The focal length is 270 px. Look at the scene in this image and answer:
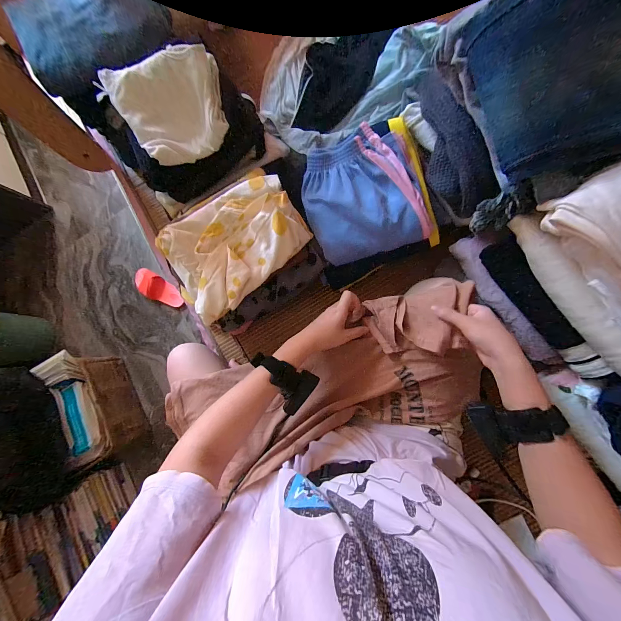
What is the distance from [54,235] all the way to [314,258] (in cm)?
131.0

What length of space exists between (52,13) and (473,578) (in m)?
1.007

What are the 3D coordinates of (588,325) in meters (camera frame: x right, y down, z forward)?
(0.372, 0.020, 0.364)

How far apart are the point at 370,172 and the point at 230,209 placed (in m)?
0.256

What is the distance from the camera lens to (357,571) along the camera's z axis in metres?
0.191

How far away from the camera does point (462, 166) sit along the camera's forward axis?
1.405 feet

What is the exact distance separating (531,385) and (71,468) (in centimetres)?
115.9

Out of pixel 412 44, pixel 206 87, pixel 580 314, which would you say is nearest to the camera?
pixel 580 314

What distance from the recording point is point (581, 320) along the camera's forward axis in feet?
1.207

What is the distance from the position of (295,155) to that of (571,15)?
430 mm

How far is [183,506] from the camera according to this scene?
0.772ft

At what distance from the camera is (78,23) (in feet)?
1.663

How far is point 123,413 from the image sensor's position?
0.948m

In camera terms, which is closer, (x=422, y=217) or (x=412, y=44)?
(x=422, y=217)

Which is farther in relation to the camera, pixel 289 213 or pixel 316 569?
pixel 289 213

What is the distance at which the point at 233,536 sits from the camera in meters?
0.242

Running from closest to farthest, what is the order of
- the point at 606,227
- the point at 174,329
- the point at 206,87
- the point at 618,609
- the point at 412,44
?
the point at 618,609
the point at 606,227
the point at 206,87
the point at 412,44
the point at 174,329

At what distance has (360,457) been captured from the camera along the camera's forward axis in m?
0.405

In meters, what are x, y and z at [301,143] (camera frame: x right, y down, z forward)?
(-0.018, -0.359, 0.585)

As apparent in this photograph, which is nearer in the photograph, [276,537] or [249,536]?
[276,537]

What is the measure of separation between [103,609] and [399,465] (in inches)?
11.67

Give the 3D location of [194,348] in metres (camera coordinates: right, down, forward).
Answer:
(-0.247, 0.080, 0.578)

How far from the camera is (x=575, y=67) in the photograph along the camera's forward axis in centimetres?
31.1
